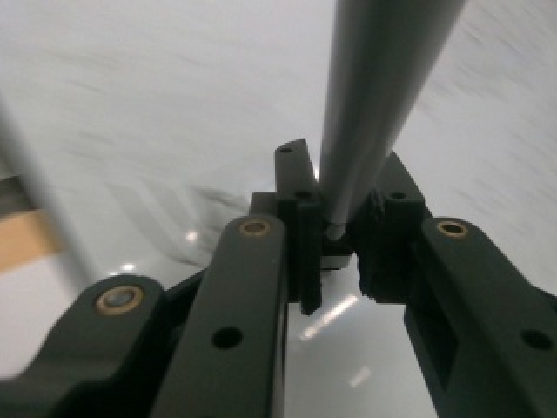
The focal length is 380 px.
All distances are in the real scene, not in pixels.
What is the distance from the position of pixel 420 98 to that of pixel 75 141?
13.5 cm

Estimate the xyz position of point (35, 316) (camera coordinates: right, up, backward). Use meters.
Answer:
(-0.150, -0.066, -0.244)

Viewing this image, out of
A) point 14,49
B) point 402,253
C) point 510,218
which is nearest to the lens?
point 402,253

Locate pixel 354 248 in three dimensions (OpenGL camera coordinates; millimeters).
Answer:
(21, -11, -102)

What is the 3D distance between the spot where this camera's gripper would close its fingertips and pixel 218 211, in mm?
33

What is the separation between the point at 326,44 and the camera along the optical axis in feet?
0.499

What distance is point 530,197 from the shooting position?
0.175m

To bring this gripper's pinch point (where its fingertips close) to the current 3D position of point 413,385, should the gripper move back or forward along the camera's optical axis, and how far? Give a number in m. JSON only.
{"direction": "forward", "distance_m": 0.019}

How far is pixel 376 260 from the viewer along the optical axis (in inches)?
3.46

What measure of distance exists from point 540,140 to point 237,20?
16.7 centimetres

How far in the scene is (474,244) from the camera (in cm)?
7.3

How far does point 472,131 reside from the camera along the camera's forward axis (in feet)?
0.564

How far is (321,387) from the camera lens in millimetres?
114

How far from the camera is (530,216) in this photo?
17.1 centimetres

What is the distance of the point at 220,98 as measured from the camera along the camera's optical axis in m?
0.128

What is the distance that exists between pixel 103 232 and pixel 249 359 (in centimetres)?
7.0

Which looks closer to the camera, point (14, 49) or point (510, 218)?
point (14, 49)

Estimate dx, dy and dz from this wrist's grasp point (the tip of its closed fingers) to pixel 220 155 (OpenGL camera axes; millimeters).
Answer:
(-31, 12, -15)

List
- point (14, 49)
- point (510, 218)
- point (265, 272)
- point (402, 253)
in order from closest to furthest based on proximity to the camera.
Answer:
1. point (265, 272)
2. point (402, 253)
3. point (14, 49)
4. point (510, 218)

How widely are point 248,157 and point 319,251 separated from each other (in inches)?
1.97

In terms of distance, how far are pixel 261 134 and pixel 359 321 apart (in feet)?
0.233

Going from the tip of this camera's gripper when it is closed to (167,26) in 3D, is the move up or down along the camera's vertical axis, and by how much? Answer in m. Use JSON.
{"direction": "up", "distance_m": 0.056}

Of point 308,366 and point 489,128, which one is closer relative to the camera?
point 308,366

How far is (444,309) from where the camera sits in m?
0.067

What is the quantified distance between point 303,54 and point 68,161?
0.297 ft

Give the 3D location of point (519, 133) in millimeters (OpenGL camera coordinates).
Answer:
(125, 39, -186)
